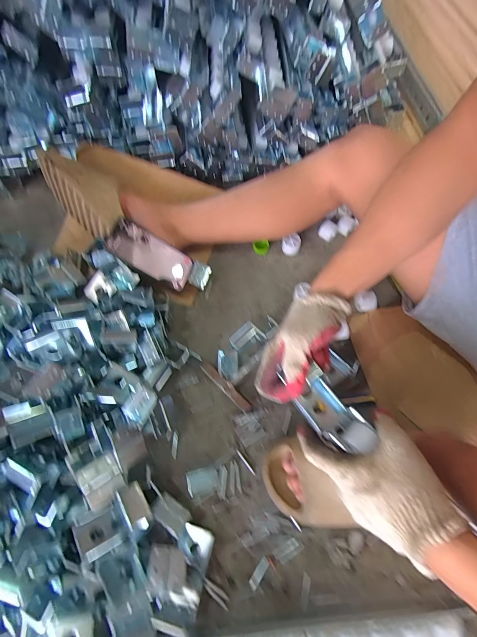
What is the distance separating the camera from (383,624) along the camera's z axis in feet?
1.186

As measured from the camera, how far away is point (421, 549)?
23.7 centimetres

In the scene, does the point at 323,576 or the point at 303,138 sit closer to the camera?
the point at 323,576

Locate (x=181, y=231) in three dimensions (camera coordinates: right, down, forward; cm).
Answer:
(-10.5, -16.0, 56.6)

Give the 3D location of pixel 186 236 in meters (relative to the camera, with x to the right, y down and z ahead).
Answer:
(-0.097, -0.152, 0.574)

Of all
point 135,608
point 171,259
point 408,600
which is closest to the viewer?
point 135,608

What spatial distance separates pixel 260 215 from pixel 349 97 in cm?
27.4

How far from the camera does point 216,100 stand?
546 mm

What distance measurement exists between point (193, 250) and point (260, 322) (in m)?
0.196

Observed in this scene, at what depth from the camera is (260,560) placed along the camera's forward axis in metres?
0.416

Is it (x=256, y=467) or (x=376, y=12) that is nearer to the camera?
(x=256, y=467)

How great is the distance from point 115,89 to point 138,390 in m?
0.597

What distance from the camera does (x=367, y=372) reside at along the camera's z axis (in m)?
0.510

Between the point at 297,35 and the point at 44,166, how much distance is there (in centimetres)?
50.6

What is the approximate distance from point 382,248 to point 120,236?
1.288 feet

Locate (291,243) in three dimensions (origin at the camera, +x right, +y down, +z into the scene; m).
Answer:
(0.104, -0.147, 0.602)

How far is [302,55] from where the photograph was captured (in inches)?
21.57

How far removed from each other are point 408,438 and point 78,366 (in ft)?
1.338

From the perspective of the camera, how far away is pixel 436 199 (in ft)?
1.054

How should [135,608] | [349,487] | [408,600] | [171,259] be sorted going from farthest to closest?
[171,259]
[408,600]
[135,608]
[349,487]

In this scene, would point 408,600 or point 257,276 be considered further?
point 257,276

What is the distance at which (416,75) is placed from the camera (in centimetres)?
67.8

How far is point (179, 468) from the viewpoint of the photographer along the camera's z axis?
1.544 feet
